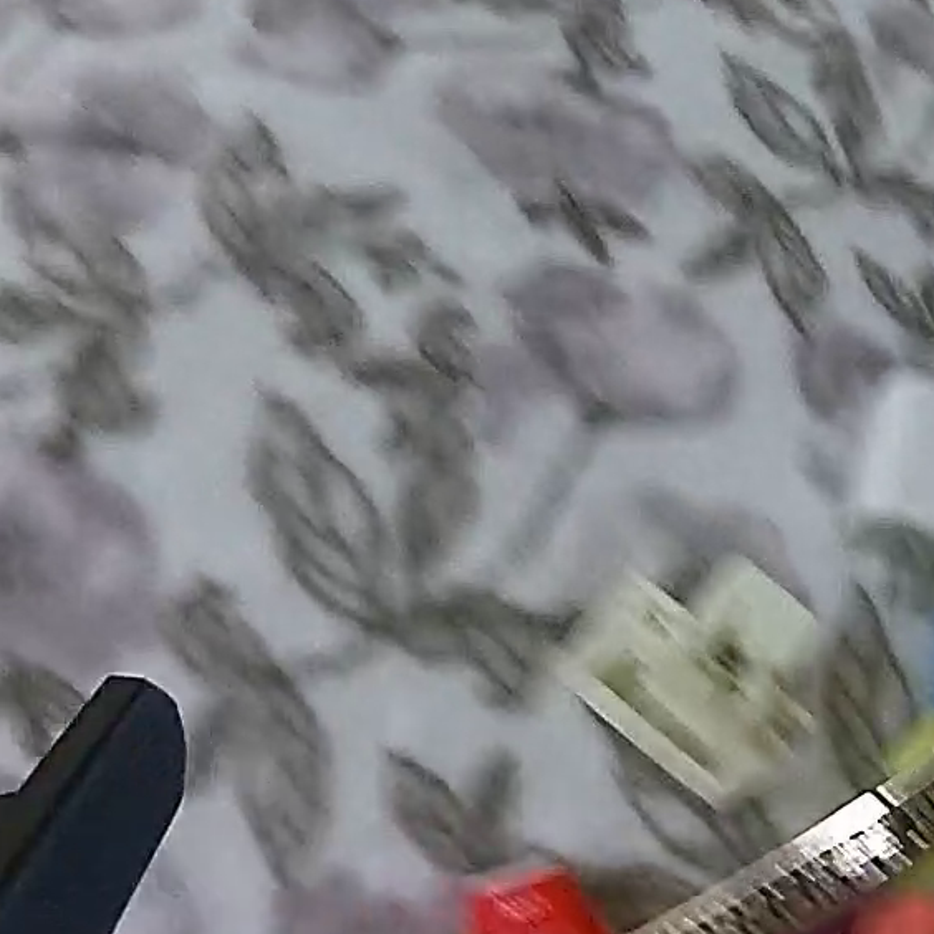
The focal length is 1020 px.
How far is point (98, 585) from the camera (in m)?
0.206
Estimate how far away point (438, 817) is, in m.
0.201
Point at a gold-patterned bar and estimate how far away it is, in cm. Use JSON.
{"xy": [800, 876], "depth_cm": 17.8}
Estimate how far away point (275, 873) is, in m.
0.188
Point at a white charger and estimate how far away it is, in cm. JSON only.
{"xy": [933, 462], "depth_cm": 23.9}
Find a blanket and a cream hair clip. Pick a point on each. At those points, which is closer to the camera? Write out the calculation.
Blanket: at (113, 255), depth ~ 24.2 cm
Cream hair clip: at (701, 669), depth ~ 18.7 cm
Depths: 18.7 < 24.2
Closer to the camera: cream hair clip
